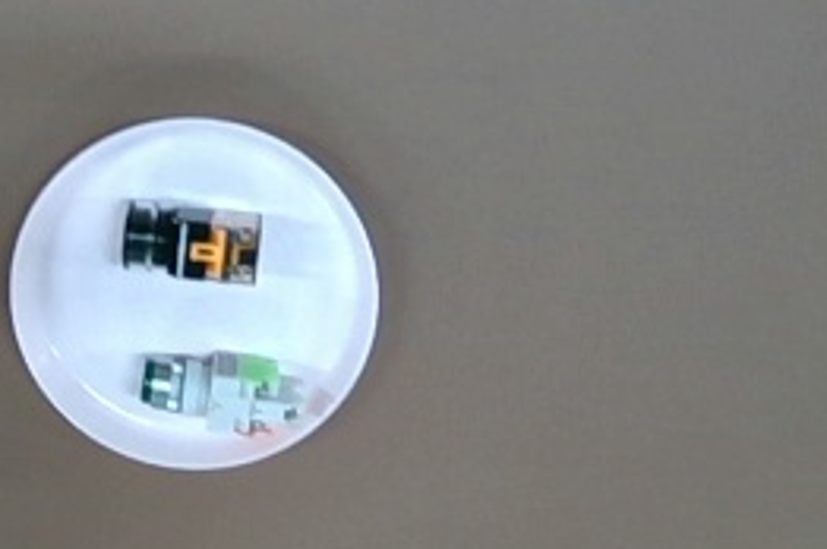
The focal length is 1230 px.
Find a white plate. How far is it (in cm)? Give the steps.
Location: (89, 313)
Endpoints: (11, 295), (377, 295)
Size in pixels = 377 - 11 = 366 px
Physical size ≈ 18.5 cm
Depth = focal length × physical size / size in pixels = 1230 × 18.5 / 366 = 62.2 cm
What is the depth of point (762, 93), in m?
0.596
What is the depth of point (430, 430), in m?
0.646
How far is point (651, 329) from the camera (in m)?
0.628
